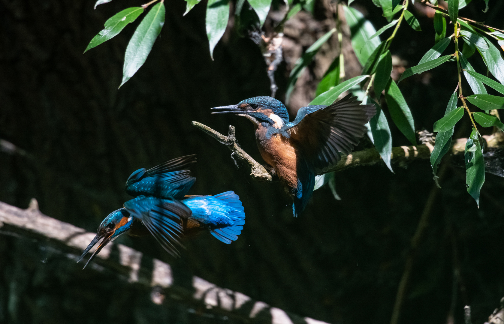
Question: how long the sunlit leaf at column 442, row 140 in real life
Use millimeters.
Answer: 85 millimeters

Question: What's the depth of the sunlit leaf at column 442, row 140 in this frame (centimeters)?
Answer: 48.9 centimeters

